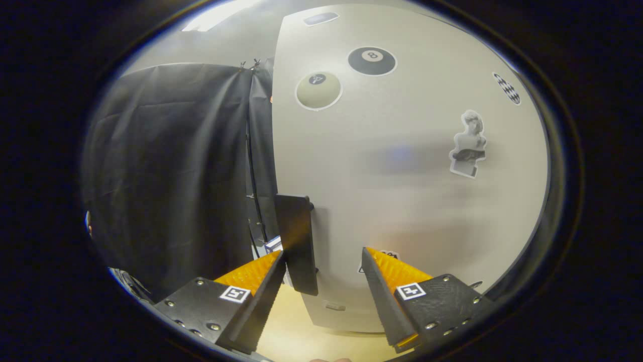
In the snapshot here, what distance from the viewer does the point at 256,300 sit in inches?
2.51

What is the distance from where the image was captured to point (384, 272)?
9.4 cm

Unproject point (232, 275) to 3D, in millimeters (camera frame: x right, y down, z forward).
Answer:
(-64, 70, 86)

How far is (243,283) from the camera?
78 mm

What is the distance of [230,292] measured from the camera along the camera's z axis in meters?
0.061

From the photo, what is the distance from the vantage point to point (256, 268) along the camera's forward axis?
0.101 meters

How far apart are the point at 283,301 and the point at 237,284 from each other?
0.551 meters

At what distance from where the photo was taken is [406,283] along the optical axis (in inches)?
3.01

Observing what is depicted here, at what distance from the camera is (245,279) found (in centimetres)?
8.4

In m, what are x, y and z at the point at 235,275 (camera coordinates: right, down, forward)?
(-0.062, 0.070, 0.086)

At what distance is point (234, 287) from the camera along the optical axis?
0.067 metres
